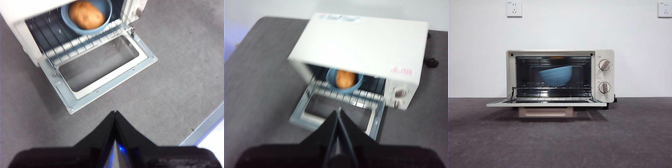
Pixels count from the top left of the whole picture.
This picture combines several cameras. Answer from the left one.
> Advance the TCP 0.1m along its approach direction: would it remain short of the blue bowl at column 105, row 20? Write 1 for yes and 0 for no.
1
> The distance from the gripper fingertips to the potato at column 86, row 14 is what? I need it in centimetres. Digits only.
32.5
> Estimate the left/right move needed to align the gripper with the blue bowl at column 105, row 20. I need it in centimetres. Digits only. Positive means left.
+2.4
